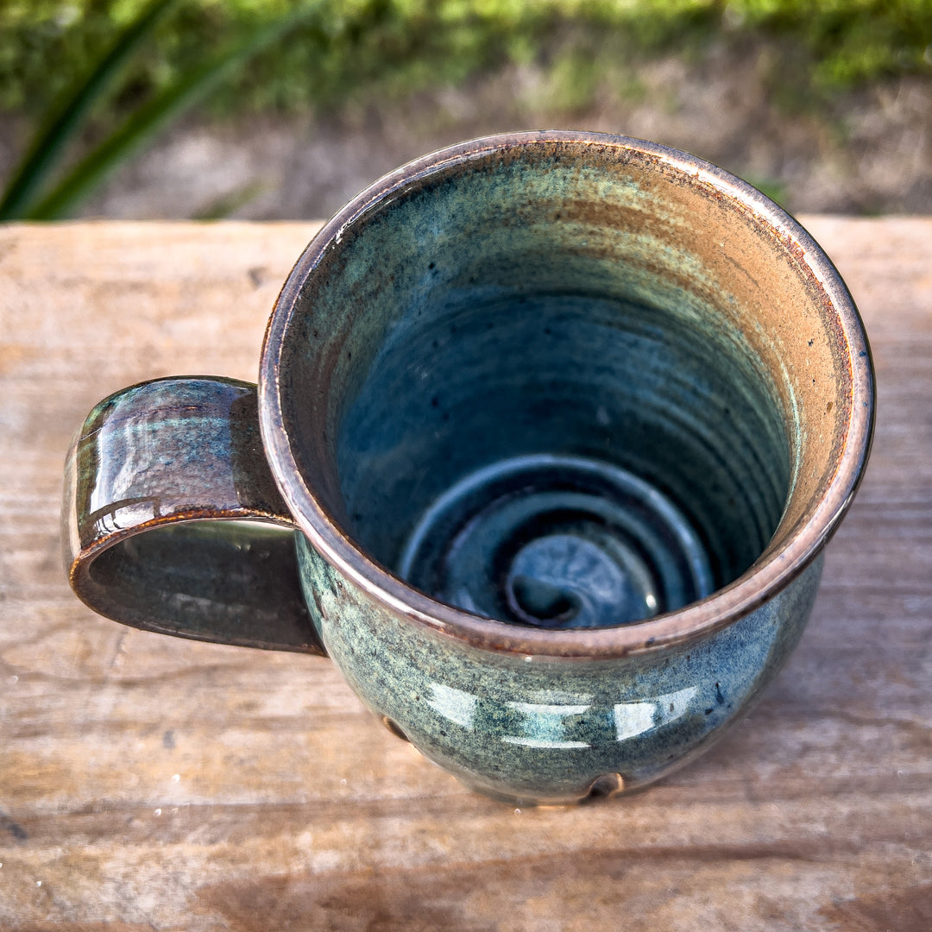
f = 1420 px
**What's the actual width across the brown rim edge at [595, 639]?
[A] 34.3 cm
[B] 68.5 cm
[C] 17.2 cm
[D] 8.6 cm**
D

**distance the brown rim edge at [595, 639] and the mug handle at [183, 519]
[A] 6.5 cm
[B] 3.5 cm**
A

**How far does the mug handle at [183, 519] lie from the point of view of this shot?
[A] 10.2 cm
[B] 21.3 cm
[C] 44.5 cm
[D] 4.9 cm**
B

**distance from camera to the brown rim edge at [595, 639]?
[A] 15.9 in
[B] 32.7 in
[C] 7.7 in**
C

